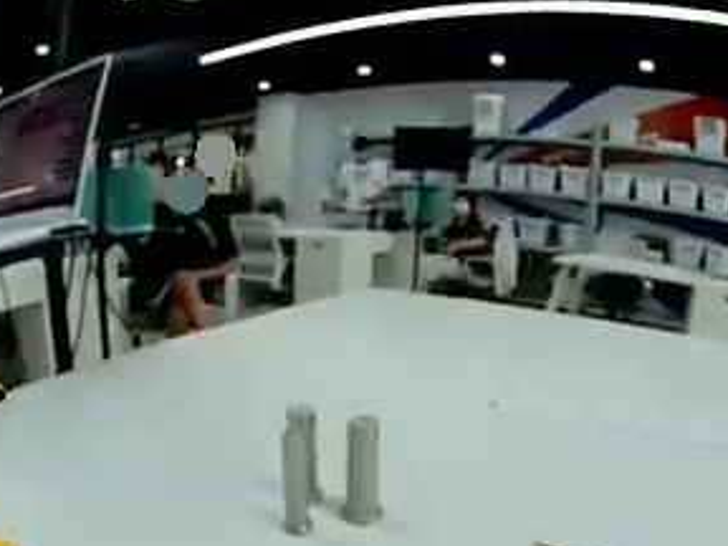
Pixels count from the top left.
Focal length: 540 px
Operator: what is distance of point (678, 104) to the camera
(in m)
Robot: Point (678, 104) has a depth from the camera of 4.666 m.
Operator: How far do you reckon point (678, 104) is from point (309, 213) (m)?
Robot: The segment joining point (678, 104) and point (309, 213) has a length of 4.148 m.
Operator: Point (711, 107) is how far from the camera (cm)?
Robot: The range from the camera to point (711, 107) is 447.8 cm.
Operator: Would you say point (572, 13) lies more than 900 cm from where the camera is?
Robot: no
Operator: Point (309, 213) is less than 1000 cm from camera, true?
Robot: yes
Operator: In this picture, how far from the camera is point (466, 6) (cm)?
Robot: Along the camera's viewing axis, point (466, 6) is 396.8 cm out.
